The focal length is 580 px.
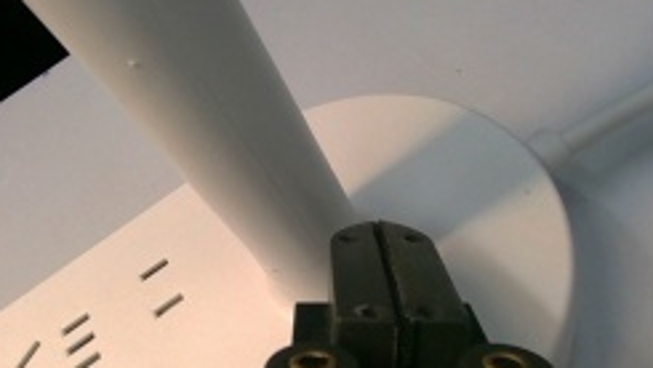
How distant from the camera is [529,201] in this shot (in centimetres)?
12.3

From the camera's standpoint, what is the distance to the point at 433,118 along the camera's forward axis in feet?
0.477

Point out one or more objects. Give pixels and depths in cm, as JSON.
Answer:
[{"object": "stem", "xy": [193, 78], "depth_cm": 7.6}]

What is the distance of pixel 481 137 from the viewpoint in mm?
137

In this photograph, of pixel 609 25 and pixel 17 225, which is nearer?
pixel 609 25

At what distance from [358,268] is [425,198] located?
5.1 centimetres

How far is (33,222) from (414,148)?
0.163 m

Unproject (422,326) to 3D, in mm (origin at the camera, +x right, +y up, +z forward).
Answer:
(12, -17, 70)

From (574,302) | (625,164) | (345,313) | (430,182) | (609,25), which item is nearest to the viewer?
(345,313)

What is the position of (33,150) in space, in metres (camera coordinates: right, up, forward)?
(-0.131, 0.015, 0.257)

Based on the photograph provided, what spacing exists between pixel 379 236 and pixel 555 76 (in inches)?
4.40

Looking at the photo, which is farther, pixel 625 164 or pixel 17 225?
pixel 17 225

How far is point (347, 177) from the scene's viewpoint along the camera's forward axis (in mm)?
143

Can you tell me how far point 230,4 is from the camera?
77 millimetres

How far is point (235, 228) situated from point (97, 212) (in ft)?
0.435

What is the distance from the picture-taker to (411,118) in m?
0.147

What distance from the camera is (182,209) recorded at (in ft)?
0.510

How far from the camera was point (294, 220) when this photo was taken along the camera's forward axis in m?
0.098
